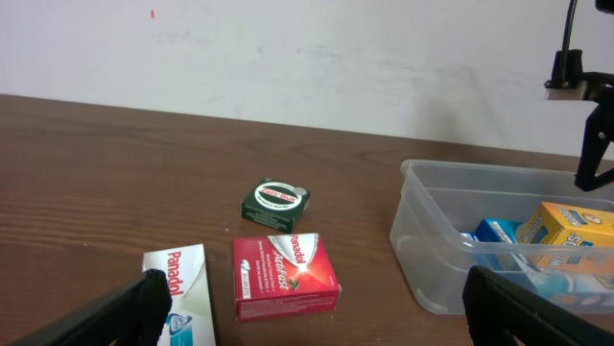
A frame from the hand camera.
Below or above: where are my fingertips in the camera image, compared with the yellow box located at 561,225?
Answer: In the camera image, the fingertips are below the yellow box located at 561,225.
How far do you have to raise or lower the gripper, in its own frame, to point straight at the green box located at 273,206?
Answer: The up/down offset of the green box located at 273,206 from the tool axis, in the gripper's own frame, is 11.7 centimetres down.
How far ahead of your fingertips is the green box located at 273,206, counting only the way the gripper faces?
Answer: Something like 23.3 centimetres.
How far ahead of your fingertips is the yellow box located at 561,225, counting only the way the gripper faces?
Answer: Something like 17.7 centimetres.
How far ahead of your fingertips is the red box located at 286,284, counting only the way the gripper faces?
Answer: Something like 12.3 centimetres.
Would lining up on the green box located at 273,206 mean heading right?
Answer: nope
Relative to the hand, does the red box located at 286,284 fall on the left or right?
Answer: I'd say left.
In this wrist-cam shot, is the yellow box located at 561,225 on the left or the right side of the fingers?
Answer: Pretty sure it's right.
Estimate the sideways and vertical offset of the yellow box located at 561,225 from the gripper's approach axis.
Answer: It's 24.5 centimetres right and 10.4 centimetres down in the gripper's frame.
